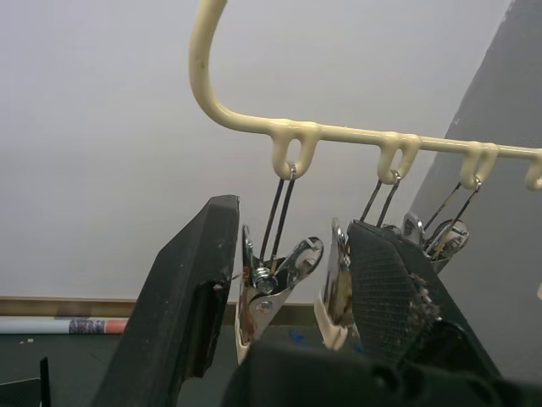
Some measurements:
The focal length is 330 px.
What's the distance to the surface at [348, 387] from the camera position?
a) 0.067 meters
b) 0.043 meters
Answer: b
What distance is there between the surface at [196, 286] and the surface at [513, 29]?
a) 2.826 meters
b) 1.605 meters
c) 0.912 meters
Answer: c
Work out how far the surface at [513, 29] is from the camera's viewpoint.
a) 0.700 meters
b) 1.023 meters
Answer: a
